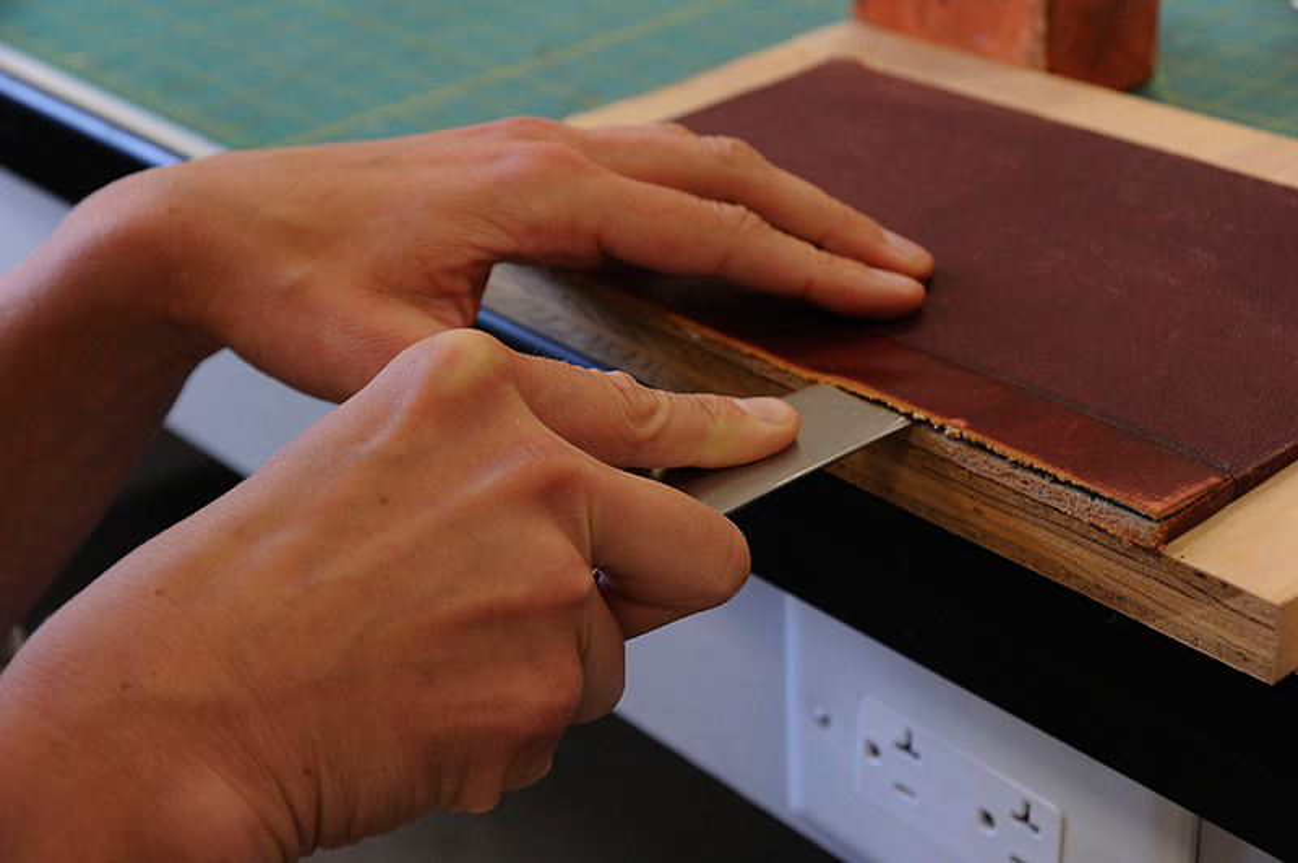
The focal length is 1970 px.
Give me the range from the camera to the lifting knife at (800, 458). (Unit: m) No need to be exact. Estimated at 0.40m.
